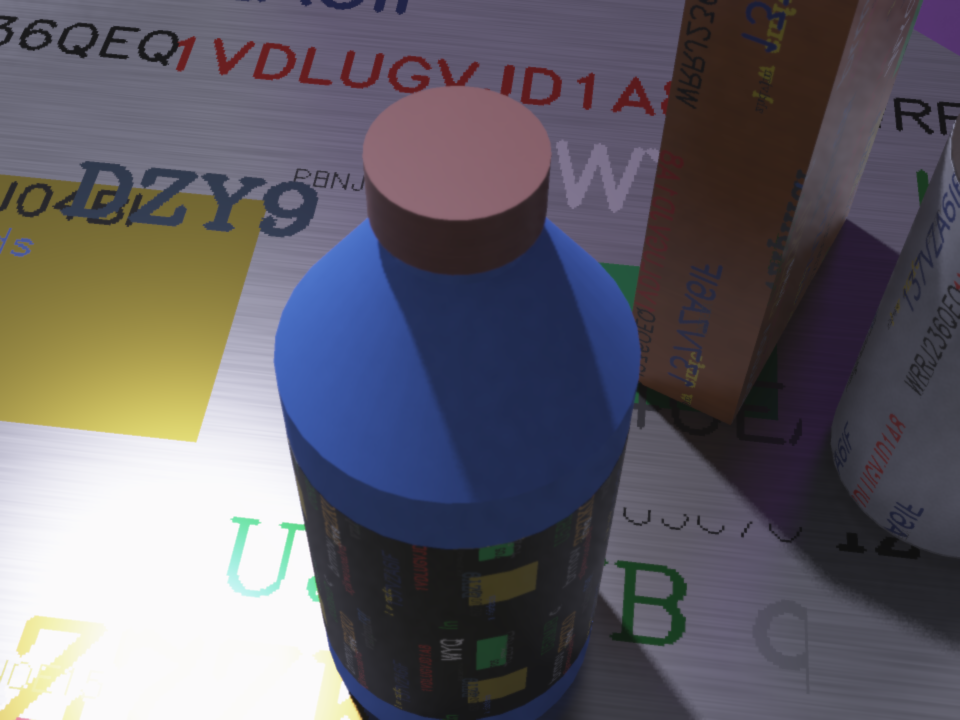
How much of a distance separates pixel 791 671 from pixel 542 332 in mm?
156

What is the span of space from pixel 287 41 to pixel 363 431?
0.285 meters

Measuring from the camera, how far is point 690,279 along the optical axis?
0.342 m

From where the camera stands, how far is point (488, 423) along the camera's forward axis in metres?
0.223

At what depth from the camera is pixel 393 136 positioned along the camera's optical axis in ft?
0.686

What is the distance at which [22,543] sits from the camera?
354mm

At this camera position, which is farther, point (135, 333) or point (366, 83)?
point (366, 83)

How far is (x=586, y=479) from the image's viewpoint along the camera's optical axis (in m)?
0.240

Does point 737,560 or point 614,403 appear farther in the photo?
point 737,560

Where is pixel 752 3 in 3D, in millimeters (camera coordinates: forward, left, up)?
(270, -56, 74)

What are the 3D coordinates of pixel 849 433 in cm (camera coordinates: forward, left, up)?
(35.3, -10.0, -2.0)

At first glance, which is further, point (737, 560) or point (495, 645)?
point (737, 560)

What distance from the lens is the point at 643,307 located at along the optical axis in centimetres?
36.0

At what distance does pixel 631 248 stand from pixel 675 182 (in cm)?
10.0

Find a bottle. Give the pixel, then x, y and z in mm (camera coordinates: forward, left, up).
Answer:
[457,419], at (223, 4, -10)

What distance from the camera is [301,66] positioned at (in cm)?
46.9

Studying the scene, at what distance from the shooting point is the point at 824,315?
1.325ft

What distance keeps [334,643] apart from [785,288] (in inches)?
6.00
